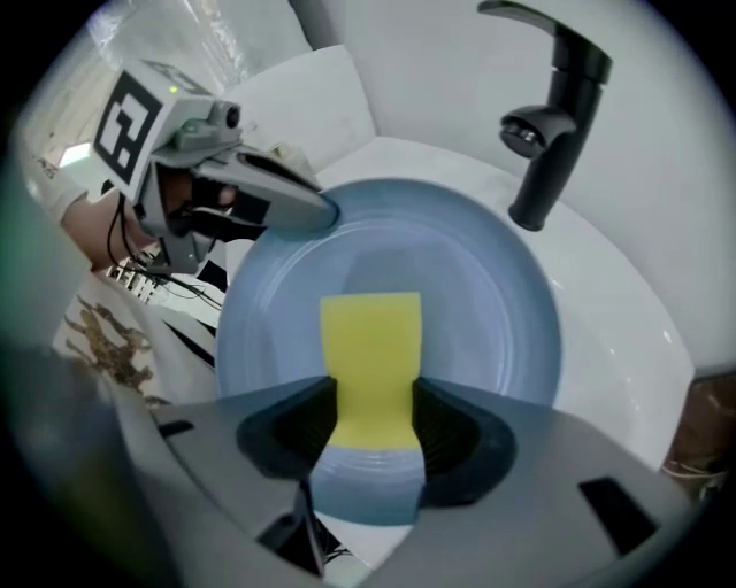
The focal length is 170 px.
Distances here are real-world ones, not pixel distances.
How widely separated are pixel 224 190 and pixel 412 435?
0.195 metres

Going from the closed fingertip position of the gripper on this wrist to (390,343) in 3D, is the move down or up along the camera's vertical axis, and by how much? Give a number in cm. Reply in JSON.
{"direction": "up", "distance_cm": 2.4}

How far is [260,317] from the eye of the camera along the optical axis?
0.456ft

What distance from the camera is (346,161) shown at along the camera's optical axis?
0.309 m

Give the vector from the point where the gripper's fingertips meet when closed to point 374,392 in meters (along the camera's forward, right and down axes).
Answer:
(-0.012, 0.008, 0.006)

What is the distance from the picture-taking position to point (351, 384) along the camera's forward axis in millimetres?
95

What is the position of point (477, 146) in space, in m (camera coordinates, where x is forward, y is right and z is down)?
(0.203, 0.168, -0.235)

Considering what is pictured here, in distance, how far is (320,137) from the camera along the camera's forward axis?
28.1 cm

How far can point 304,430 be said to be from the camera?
0.060 metres

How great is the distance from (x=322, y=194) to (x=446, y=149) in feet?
0.841

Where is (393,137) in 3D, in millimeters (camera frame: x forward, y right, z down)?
(309, 47, -347)

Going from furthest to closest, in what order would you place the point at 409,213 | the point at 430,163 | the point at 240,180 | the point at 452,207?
the point at 430,163, the point at 409,213, the point at 452,207, the point at 240,180

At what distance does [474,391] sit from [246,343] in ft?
0.574

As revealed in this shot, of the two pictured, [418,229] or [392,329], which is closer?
[392,329]

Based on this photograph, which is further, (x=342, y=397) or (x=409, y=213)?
(x=409, y=213)

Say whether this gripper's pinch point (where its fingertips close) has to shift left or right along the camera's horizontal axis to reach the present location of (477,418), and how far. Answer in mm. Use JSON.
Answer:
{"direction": "right", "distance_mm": 42}

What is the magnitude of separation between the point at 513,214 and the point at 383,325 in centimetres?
20.3

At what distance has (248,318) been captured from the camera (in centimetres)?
13.6

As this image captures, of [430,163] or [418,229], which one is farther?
[430,163]

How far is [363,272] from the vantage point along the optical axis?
0.134 m

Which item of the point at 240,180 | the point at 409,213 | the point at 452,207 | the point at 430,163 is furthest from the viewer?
the point at 430,163

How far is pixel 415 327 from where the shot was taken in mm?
95

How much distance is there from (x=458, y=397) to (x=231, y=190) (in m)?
0.165

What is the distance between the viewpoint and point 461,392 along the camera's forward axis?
67mm

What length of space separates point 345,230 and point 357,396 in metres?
0.122

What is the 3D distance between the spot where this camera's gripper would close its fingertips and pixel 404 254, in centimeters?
8.8

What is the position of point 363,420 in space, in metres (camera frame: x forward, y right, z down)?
(0.094, -0.005, 0.080)
